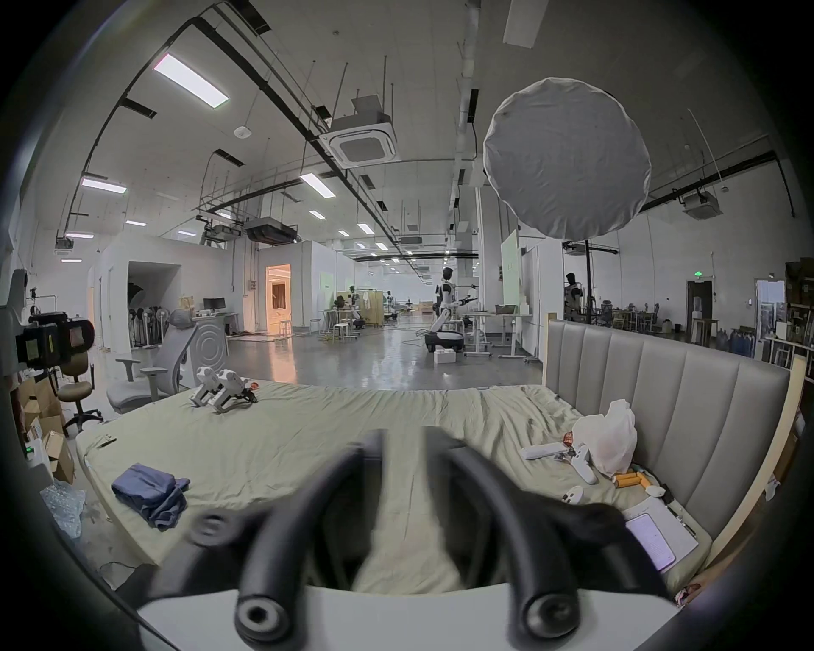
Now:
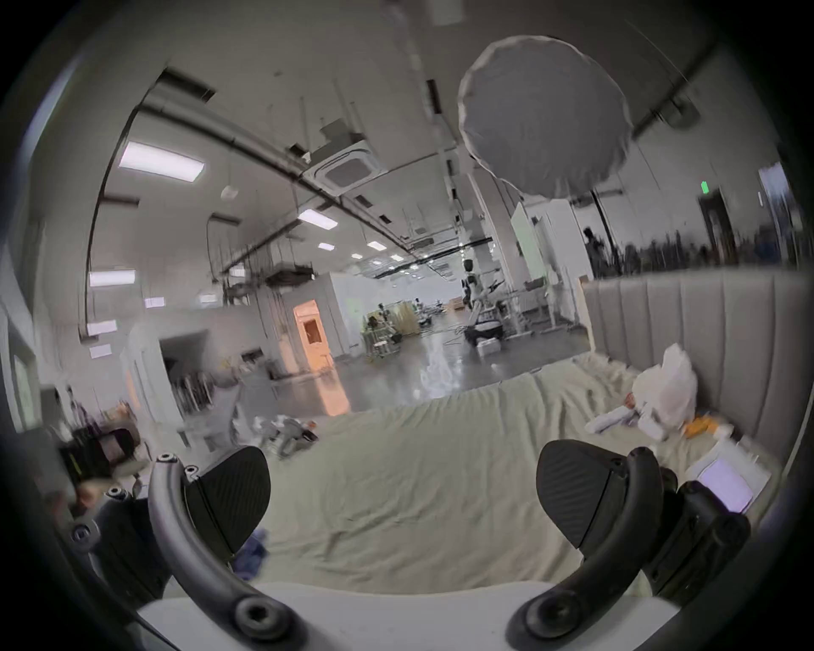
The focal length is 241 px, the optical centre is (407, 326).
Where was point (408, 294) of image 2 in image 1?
[381, 284]
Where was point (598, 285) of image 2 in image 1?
[564, 326]
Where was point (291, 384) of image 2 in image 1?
[244, 342]
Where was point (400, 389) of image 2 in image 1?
[350, 375]
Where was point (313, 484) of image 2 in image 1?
[242, 444]
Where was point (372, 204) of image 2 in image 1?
[375, 187]
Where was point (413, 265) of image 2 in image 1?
[395, 258]
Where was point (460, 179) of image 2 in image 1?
[466, 191]
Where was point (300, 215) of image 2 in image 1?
[302, 176]
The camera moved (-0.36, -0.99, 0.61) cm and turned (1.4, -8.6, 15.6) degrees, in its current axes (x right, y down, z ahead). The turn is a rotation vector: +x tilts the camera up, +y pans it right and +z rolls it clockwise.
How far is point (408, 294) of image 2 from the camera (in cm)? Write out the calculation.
Same point in image 1: (381, 284)
Lens distortion: small
With the camera's turn undone = (381, 284) rotated by (-1.4, 8.6, -15.6) degrees = (407, 294)
Parallax in x = 407 - 408 = -1 px, too small to triangulate
Depth ~ 801.1 cm
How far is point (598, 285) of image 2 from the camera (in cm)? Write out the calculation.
Same point in image 1: (564, 326)
Lens distortion: too large to triangulate
Depth ~ 81.8 cm
